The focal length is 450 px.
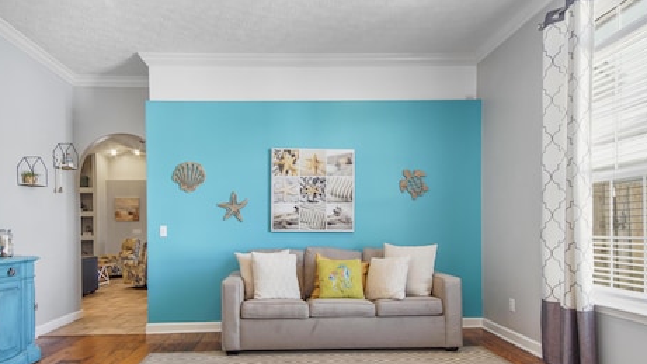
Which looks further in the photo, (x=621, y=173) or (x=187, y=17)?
(x=187, y=17)

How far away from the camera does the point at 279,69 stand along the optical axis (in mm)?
5026

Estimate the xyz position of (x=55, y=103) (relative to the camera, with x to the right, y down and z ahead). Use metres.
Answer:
(-3.03, -0.89, 5.02)

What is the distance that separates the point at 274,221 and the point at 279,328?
131 cm

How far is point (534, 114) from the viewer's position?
399 cm

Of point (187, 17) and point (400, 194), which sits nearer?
point (187, 17)

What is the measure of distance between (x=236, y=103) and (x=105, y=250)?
6863mm

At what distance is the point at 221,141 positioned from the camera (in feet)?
16.1

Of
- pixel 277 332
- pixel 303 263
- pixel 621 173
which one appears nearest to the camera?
pixel 621 173

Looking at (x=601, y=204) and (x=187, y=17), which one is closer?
(x=601, y=204)

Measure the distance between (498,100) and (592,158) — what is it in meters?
1.54

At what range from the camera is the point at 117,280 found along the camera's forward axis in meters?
9.20

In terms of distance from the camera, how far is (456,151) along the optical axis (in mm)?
5101

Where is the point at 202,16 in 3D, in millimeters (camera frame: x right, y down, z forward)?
(-1063, -1447, 4002)

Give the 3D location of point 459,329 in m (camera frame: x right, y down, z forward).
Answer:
(1.17, 1.28, 3.96)

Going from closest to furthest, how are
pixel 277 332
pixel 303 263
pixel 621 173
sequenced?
pixel 621 173 < pixel 277 332 < pixel 303 263

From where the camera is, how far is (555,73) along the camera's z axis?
350 centimetres

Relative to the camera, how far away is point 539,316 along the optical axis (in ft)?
12.5

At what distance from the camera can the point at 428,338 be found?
3.97 meters

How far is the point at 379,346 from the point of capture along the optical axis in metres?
3.93

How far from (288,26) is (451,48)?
70.7 inches

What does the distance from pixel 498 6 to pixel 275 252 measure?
297 cm

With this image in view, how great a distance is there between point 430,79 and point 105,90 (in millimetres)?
3853
